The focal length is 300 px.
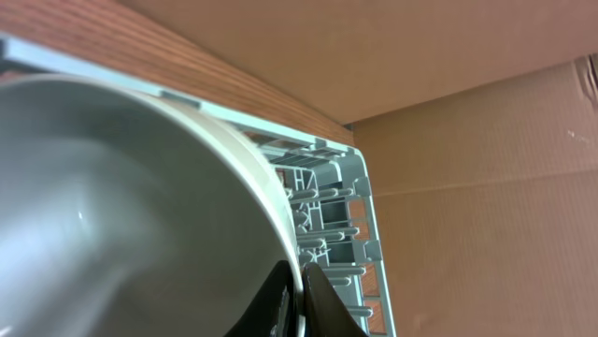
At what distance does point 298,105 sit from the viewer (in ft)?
1.78

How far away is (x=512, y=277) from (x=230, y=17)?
655 millimetres

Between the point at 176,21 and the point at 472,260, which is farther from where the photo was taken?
the point at 472,260

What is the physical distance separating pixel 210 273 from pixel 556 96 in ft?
2.16

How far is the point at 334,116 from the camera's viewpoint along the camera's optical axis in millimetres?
638

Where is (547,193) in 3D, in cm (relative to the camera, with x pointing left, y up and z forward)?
(-45.7, -4.8, 54.7)

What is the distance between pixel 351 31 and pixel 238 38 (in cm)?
14.4

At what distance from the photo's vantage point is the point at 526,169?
0.56 metres

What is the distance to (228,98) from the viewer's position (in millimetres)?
383

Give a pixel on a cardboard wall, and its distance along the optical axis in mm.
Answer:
[467, 187], 614 mm

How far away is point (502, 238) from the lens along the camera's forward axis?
0.58 metres

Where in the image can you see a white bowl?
(121, 206)

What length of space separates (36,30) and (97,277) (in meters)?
0.20

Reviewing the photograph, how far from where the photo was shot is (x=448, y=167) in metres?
0.63

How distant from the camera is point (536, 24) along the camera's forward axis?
1.338 feet

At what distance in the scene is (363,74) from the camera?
0.49 metres

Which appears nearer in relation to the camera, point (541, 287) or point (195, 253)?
point (195, 253)

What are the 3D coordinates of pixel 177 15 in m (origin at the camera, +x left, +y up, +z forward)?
(0.125, 0.159, 0.317)
